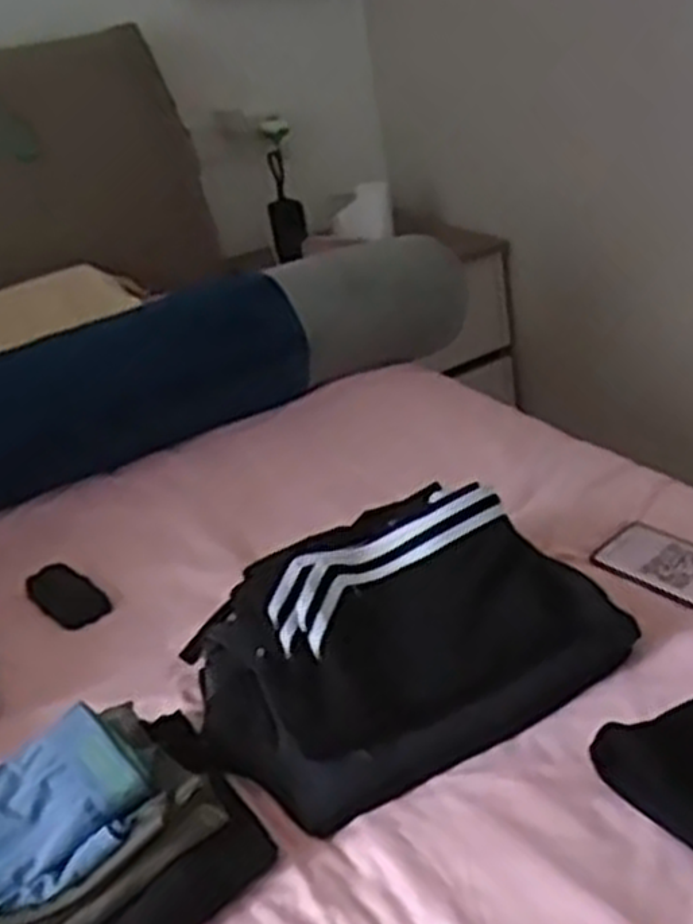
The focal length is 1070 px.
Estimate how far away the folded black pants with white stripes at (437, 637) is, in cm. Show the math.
Endpoints: (218, 761), (579, 570)
Real span ≈ 34.6 cm
Span in the image = √((579 - 218)² + (761 - 570)²) = 408 px
Distance from the camera = focal length · real span / span in the image = 1070 · 34.6 / 408 = 90.7 cm
